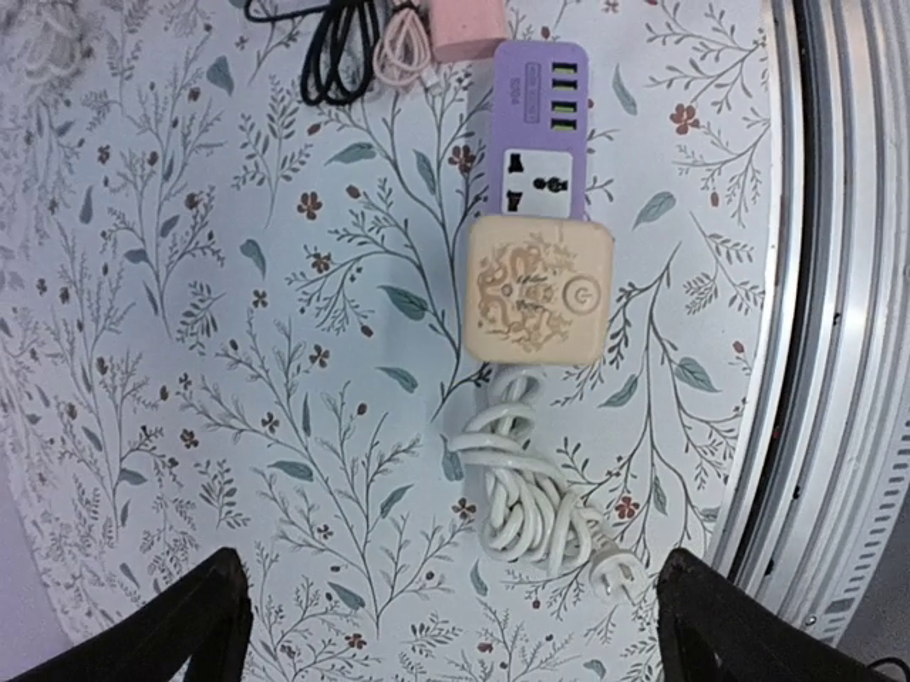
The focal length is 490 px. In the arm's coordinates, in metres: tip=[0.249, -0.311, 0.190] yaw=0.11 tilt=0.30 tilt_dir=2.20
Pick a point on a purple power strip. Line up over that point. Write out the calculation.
Purple power strip: at (541, 85)
Spot straight below the gripper: (500, 381)
Offset right in the picture: about 0.020 m
Offset up in the picture: about 0.154 m
Picture right, in the arm's axes = (cos(yaw), sin(yaw)) = (cos(0.11), sin(0.11)) = (0.994, 0.110)
Picture up, in the arm's axes = (-sin(yaw), cos(yaw)) = (-0.110, 0.994)
Move = offset right * picture right + offset up * picture up = 0.020 * (0.994, 0.110) + 0.154 * (-0.110, 0.994) = (0.003, 0.155) m
Goal = tip + move = (0.249, -0.311) + (0.003, 0.155) = (0.252, -0.156) m
Distance to move = sqrt(0.003^2 + 0.155^2) = 0.155 m
Lined up before moving (within 0.02 m)? 0.155 >= 0.02, so no
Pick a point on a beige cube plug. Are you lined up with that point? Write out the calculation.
Beige cube plug: at (539, 289)
Spot straight below the gripper: (500, 381)
Offset right in the picture: about 0.017 m
Offset up in the picture: about 0.054 m
Picture right, in the arm's axes = (cos(yaw), sin(yaw)) = (cos(0.11), sin(0.11)) = (0.994, 0.110)
Picture up, in the arm's axes = (-sin(yaw), cos(yaw)) = (-0.110, 0.994)
Move = offset right * picture right + offset up * picture up = 0.017 * (0.994, 0.110) + 0.054 * (-0.110, 0.994) = (0.011, 0.056) m
Goal = tip + move = (0.249, -0.311) + (0.011, 0.056) = (0.260, -0.255) m
Distance to move = sqrt(0.011^2 + 0.056^2) = 0.057 m
Lined up (within 0.02 m)? 0.057 >= 0.02, so no
